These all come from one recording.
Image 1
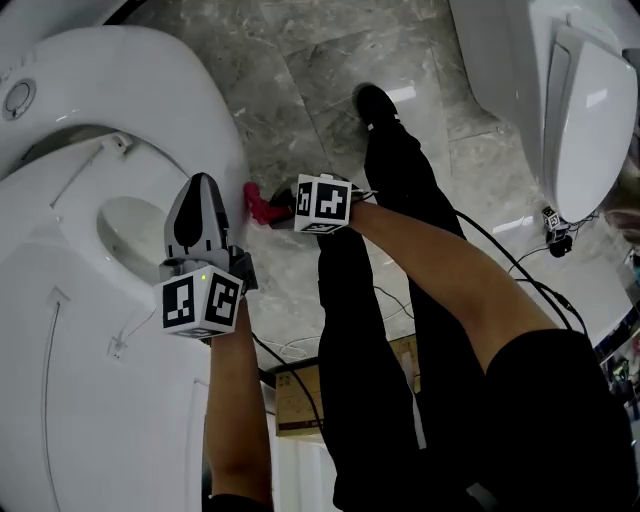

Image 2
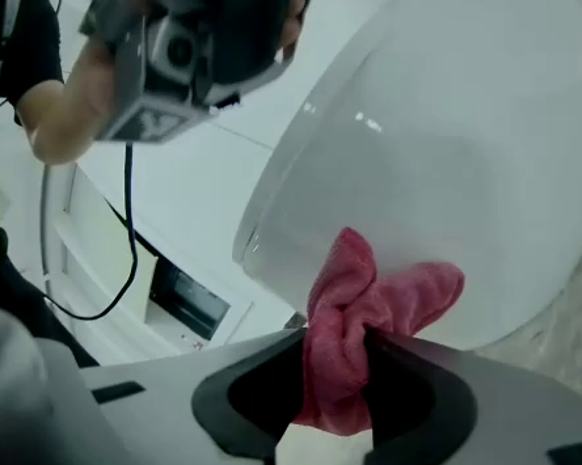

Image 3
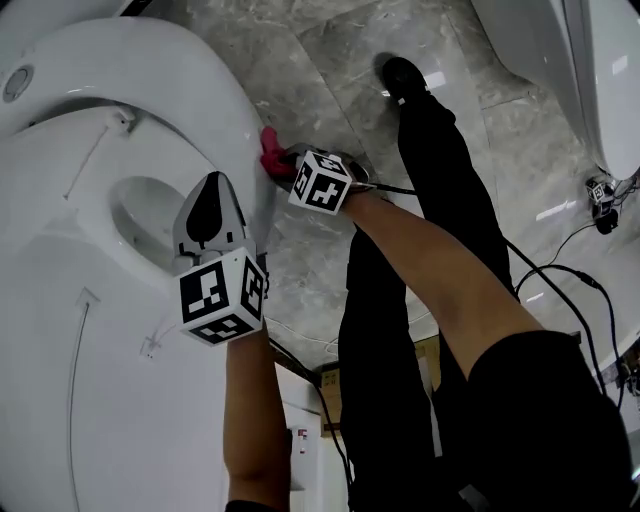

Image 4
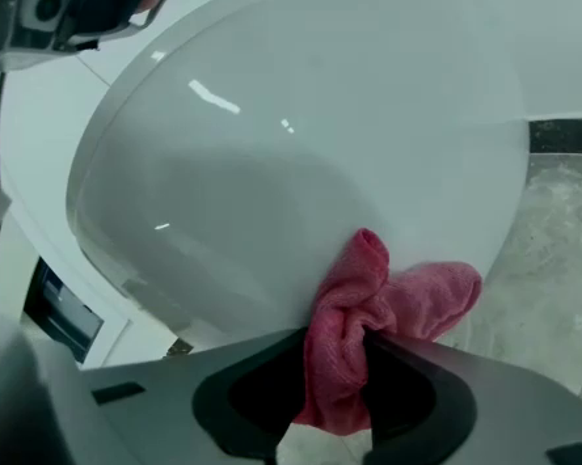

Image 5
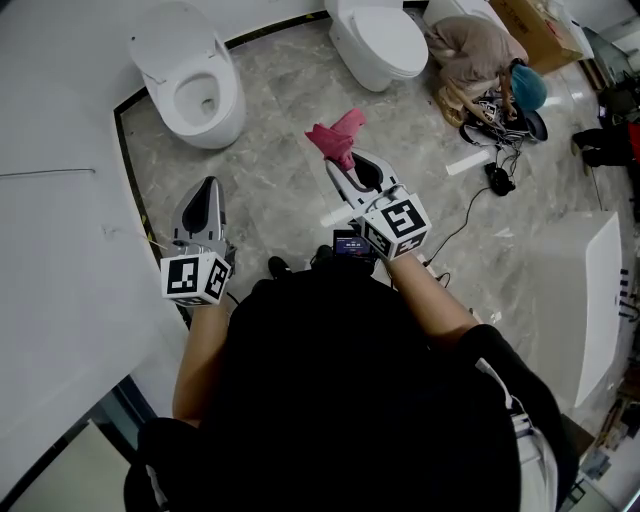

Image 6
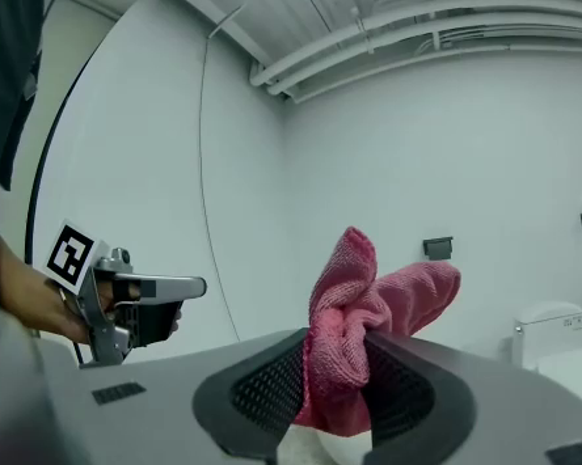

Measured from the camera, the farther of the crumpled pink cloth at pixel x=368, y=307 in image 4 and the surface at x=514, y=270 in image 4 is the surface at x=514, y=270 in image 4.
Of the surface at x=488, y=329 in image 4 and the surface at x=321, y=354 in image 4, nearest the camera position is the surface at x=321, y=354 in image 4.
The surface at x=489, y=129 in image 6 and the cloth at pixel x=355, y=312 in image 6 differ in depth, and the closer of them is the cloth at pixel x=355, y=312 in image 6.
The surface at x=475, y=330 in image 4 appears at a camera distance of 19 centimetres.
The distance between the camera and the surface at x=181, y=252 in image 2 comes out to 119 centimetres.
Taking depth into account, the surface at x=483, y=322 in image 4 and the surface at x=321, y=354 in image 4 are 30 centimetres apart.
